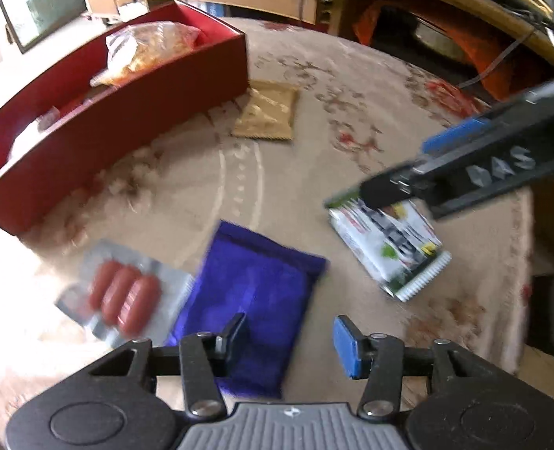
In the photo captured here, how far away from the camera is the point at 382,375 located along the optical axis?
71 mm

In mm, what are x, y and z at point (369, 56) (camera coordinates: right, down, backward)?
(112, -215, -314)

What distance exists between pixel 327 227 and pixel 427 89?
233 mm

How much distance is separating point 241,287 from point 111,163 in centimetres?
17.4

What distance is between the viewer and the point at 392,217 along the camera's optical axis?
0.628 feet

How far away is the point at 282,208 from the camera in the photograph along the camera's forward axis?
0.213m

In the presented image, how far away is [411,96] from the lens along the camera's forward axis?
0.280m

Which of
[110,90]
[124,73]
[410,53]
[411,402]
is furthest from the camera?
[410,53]

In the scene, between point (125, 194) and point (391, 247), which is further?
point (125, 194)

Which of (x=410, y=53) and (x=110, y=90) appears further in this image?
(x=410, y=53)

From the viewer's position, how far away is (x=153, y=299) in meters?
0.171

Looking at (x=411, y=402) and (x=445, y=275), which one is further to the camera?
(x=445, y=275)

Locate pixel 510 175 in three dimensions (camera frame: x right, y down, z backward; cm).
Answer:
(7.7, -1.9, -7.4)

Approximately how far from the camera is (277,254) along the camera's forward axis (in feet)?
0.609

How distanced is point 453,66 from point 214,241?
0.497 metres

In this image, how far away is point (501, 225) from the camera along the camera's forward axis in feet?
0.690

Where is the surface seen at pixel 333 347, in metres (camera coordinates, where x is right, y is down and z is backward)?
(0.034, 0.075, -0.167)

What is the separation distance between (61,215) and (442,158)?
28.1cm

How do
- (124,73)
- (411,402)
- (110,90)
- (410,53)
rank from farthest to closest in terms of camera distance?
(410,53) → (124,73) → (110,90) → (411,402)

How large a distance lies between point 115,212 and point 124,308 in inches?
3.41

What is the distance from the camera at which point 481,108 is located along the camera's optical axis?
11.15 inches

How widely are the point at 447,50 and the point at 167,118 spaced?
470 mm

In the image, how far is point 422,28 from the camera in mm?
391
